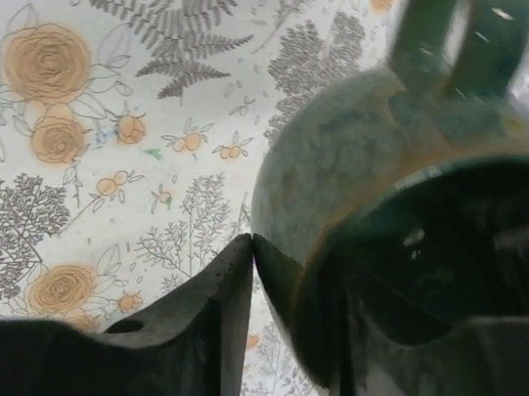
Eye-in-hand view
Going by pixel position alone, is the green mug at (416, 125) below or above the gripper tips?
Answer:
above
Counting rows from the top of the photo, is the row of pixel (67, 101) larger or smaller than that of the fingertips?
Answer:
smaller
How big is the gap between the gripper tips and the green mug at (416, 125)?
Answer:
0.059m
